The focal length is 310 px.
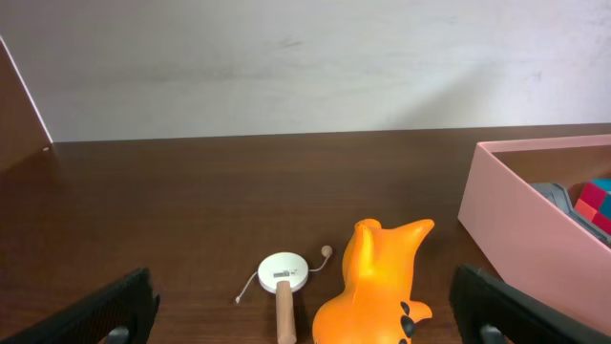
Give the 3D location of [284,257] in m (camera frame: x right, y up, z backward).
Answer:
(-0.022, -0.088, -0.324)

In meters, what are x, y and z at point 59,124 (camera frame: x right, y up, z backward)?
(-0.509, 0.100, -0.633)

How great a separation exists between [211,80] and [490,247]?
1.697ft

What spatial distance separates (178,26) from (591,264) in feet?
2.025

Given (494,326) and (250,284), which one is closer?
(494,326)

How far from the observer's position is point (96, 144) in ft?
2.068

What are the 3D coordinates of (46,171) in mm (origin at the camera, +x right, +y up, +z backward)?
(-458, 3, -540)

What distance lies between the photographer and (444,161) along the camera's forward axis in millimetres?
500

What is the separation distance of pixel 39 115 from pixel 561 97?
3.369 feet

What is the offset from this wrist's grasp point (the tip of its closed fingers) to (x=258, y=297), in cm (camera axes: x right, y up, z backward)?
(-4.5, -8.4, -19.8)

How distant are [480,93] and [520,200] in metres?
0.385

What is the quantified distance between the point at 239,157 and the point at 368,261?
36.8cm

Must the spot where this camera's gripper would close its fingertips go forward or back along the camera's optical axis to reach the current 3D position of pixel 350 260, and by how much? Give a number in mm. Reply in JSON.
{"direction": "forward", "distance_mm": 150}

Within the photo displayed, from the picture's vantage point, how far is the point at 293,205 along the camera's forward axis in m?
0.417

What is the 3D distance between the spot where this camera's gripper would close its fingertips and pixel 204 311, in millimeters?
228

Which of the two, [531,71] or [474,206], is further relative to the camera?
[531,71]

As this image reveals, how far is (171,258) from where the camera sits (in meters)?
0.343

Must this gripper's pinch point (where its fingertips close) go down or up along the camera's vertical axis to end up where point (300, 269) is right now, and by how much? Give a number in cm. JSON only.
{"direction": "down", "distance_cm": 6.2}

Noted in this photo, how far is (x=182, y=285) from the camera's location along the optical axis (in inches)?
12.20

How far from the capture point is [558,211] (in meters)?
0.225

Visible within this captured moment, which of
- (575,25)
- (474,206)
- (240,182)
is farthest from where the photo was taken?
(575,25)

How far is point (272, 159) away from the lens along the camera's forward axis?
1.762 ft

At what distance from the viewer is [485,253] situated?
323 mm

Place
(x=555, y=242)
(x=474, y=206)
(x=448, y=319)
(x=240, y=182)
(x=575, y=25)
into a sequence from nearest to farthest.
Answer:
1. (x=555, y=242)
2. (x=448, y=319)
3. (x=474, y=206)
4. (x=240, y=182)
5. (x=575, y=25)

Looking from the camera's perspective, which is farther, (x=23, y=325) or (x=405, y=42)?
(x=405, y=42)

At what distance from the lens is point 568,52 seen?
1.767 feet

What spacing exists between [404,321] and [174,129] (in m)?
0.573
